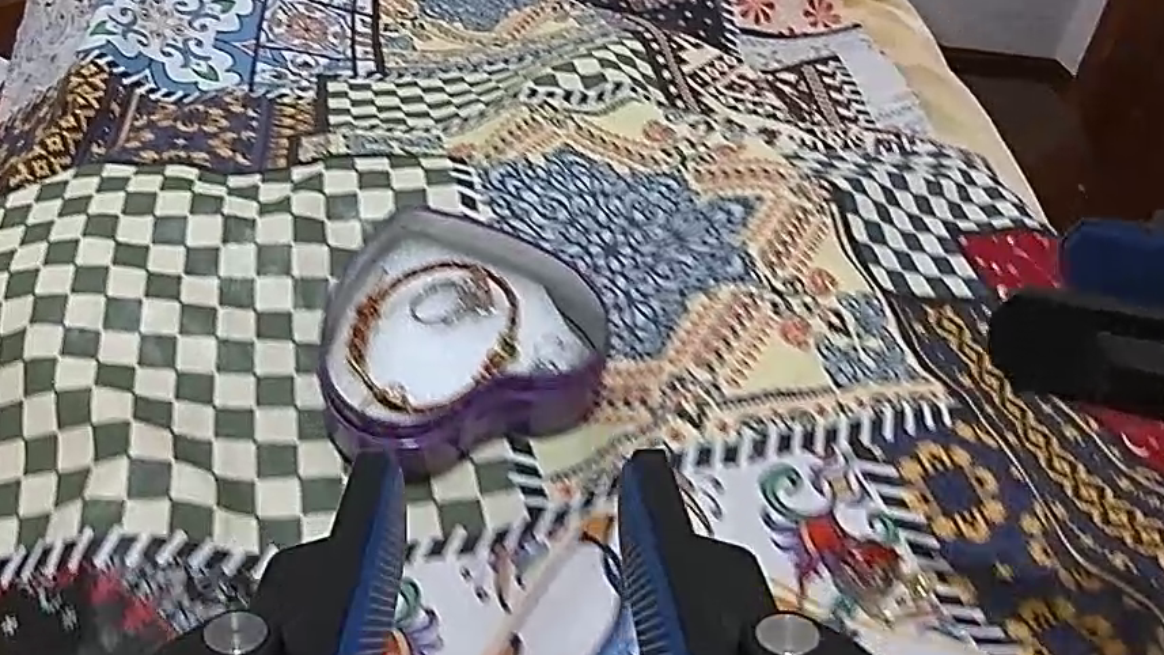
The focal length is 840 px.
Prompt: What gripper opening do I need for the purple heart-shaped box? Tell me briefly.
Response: Somewhere near 0.099 m.

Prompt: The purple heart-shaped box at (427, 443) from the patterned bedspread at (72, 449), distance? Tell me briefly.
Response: approx 0.121 m

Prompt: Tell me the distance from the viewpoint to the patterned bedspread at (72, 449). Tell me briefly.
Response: The patterned bedspread at (72, 449) sits about 0.248 m away.

